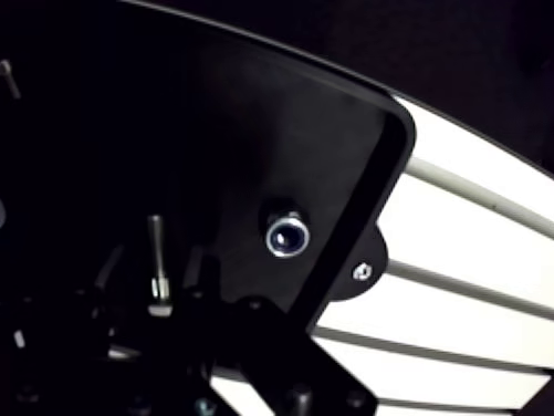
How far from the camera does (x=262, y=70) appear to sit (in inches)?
5.72

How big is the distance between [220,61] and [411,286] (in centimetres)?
14.1

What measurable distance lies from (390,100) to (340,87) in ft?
0.06

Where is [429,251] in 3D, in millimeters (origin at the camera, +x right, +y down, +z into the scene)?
(74, 21, 195)

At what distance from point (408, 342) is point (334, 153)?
12.7cm

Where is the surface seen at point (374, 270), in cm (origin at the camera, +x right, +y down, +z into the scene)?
(4.4, 2.8, 18.6)

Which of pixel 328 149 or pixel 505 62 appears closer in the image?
pixel 328 149

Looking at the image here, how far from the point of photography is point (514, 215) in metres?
0.19

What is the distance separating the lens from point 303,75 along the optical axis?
14.7cm

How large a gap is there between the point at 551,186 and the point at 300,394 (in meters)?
0.17

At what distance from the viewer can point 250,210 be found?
17.2 centimetres

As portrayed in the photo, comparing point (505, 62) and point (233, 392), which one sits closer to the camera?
point (233, 392)

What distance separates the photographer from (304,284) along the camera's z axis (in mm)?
193

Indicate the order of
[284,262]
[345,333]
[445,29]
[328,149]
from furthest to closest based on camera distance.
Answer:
[445,29] → [345,333] → [284,262] → [328,149]

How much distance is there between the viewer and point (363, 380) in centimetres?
24.1

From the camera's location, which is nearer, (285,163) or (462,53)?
(285,163)

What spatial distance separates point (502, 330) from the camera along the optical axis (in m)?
0.23

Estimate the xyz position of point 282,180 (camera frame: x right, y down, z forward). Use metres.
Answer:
(0.002, -0.011, 0.167)

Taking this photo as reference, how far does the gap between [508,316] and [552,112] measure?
3.180 feet

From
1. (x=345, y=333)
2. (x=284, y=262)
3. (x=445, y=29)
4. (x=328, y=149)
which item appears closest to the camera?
(x=328, y=149)

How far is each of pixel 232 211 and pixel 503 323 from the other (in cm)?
18.3

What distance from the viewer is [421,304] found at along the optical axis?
21.2 centimetres

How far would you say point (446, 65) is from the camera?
865 millimetres
